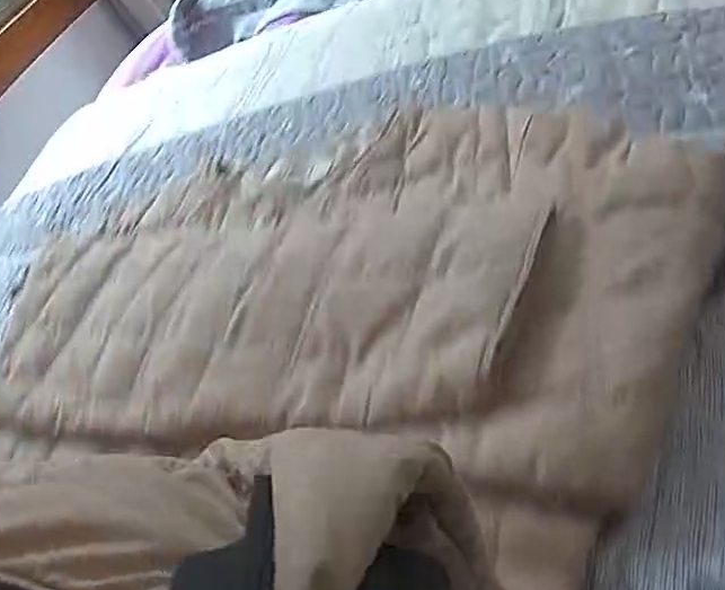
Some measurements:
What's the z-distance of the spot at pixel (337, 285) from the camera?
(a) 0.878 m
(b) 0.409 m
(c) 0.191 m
(b)
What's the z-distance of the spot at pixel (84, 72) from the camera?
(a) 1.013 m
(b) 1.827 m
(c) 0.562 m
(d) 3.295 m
(b)
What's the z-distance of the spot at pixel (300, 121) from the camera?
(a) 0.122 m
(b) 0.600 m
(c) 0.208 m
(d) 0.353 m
(b)
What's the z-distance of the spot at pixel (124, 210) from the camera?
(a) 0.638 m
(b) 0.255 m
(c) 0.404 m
(a)
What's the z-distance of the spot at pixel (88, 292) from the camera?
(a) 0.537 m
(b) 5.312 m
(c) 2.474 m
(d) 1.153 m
(a)
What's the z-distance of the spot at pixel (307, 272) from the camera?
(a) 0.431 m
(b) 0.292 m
(a)
